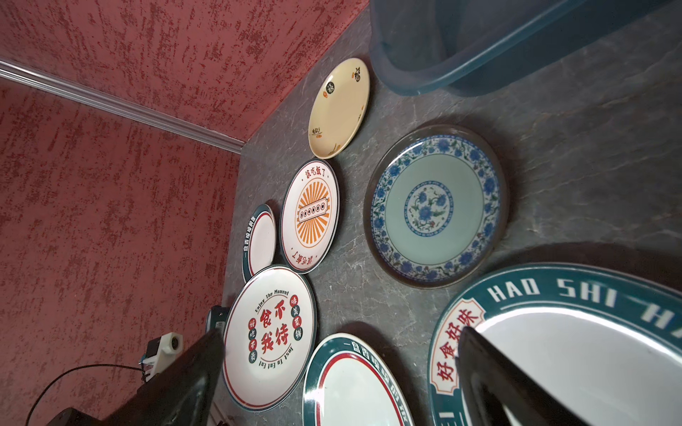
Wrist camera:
### What's the left-right separation from the fingertips to the small blue floral plate @ (437, 196)?
(A) left: 0.103m
(B) right: 0.103m
B

### What's the left-right separation from the fingertips to the plastic bin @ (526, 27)?
(A) right: 0.103m
(B) left: 0.103m
A

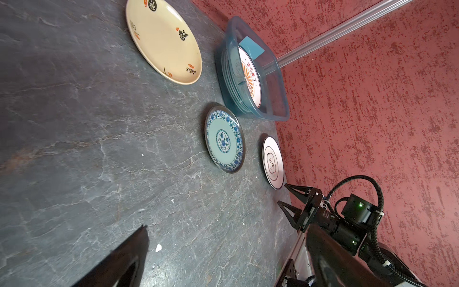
### What's the left-right separation from the fingertips to the blue-patterned plate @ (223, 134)?
Left: 0.006m

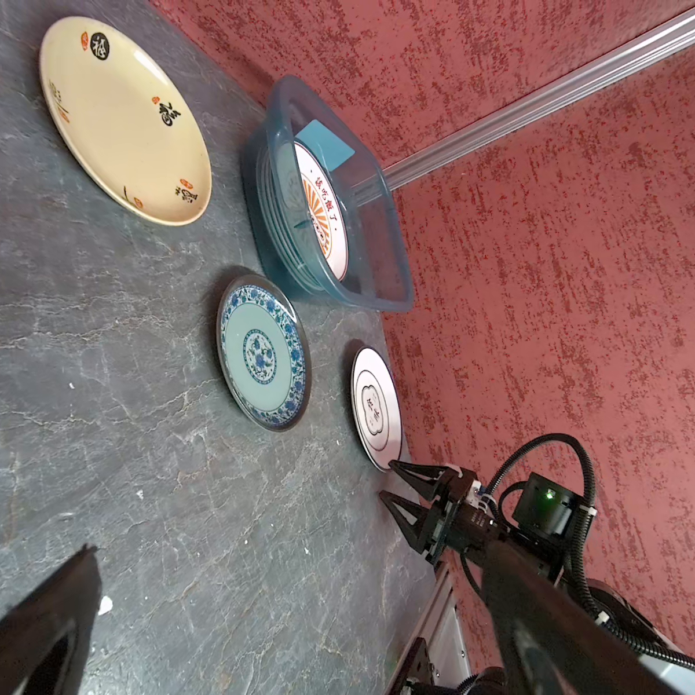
### What's the left-right separation from the fingertips to the blue-patterned plate @ (259, 331)?
(A) left: 0.030m
(B) right: 0.030m
A

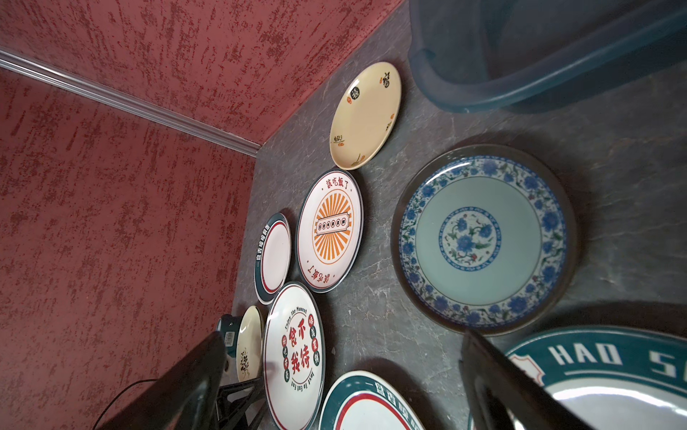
### What's the left-right separation from the fingertips to the small blue floral plate @ (485, 230)?
(A) right: 0.128m
(B) left: 0.128m
A

